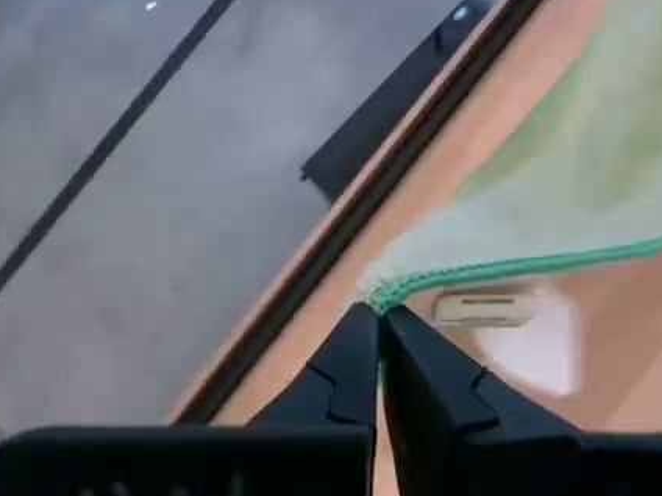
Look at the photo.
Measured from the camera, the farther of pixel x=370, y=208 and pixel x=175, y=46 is pixel x=175, y=46.
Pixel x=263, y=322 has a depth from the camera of 1.4 feet.
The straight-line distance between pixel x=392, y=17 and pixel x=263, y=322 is 4.3 feet.
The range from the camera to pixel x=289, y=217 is 4.5 feet.
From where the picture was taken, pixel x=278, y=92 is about 5.0 feet away.
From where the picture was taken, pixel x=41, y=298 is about 5.0 feet away.
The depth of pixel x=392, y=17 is 4.8 feet.
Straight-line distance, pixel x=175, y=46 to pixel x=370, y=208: 4.9 feet.
